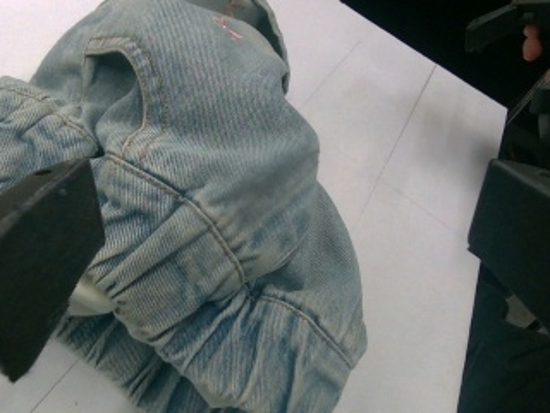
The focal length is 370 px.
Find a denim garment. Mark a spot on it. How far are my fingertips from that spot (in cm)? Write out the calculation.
Where the fingertips would meet: at (279, 190), depth ≈ 10.8 cm
Denim garment: at (224, 271), depth ≈ 14.8 cm
Ahead = object depth - fingertip depth = 14.8 - 10.8 = 4.0 cm
Right of the fingertips ≈ -2.0 cm
Down from the fingertips ≈ 3.0 cm
Distance = √(ahead² + right² + down²) = √(4.0² + (-2.0)² + 3.0²) = 5.4 cm
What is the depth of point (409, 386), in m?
0.231
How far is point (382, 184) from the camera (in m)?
0.322
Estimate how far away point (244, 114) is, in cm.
16.2
